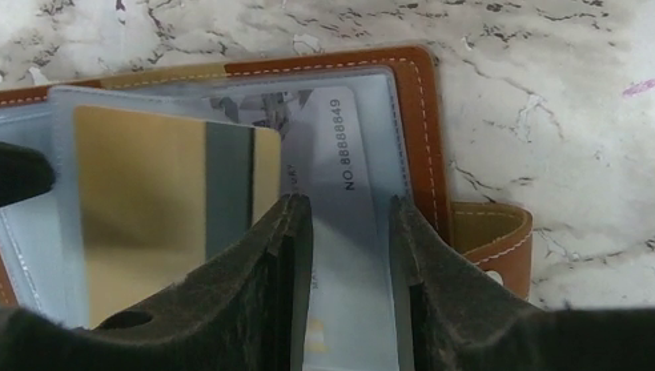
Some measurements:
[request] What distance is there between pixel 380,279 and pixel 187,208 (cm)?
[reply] 5.6 centimetres
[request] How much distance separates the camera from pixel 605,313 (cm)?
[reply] 3.3 centimetres
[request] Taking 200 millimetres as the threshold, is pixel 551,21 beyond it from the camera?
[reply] nope
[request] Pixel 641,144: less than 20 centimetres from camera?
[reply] yep
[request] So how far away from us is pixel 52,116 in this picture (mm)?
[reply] 160 millimetres
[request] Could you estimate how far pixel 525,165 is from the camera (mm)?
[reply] 138 millimetres
